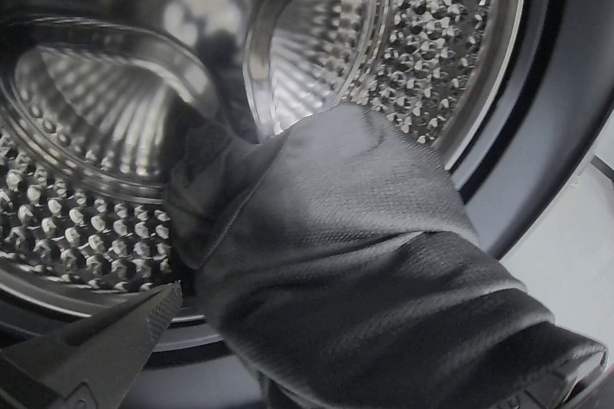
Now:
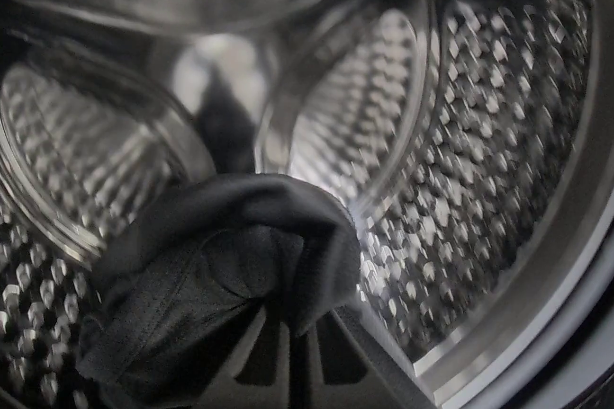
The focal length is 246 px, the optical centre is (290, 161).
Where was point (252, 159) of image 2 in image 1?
[241, 77]
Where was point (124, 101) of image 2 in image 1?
[124, 53]
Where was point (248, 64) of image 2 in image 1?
[224, 0]
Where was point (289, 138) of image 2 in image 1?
[268, 57]
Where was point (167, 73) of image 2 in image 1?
[157, 21]
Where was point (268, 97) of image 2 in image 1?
[247, 26]
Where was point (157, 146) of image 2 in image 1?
[161, 83]
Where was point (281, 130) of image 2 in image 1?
[260, 52]
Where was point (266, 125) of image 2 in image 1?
[248, 48]
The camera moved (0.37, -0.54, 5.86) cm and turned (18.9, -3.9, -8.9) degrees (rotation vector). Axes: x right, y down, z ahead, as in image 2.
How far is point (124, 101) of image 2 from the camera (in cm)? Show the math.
In image 1: (124, 53)
Lens distortion: too large to triangulate
Estimated depth ~ 16.3 cm
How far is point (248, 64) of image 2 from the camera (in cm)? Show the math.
In image 1: (224, 0)
Lens distortion: too large to triangulate
Estimated depth ~ 17.1 cm
